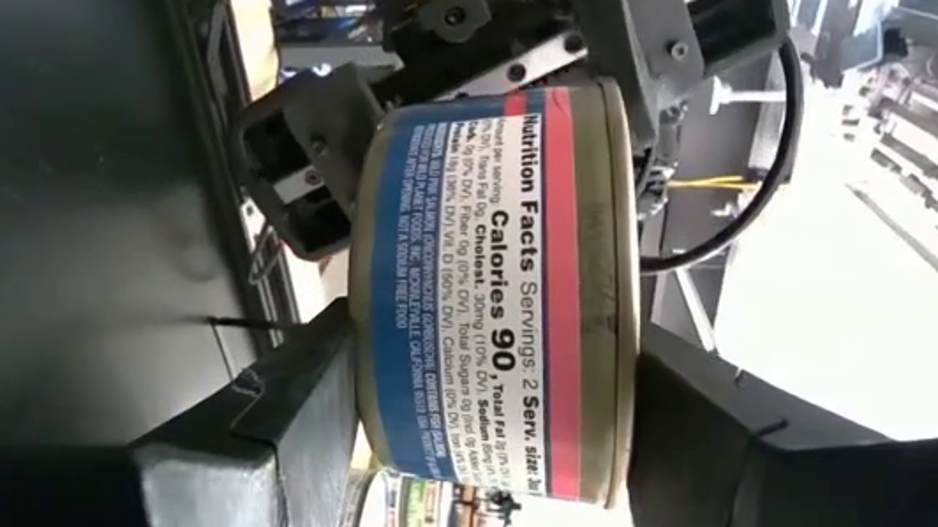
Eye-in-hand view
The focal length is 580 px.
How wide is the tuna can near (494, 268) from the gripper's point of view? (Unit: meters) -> 0.04
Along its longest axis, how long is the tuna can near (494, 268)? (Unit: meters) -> 0.07
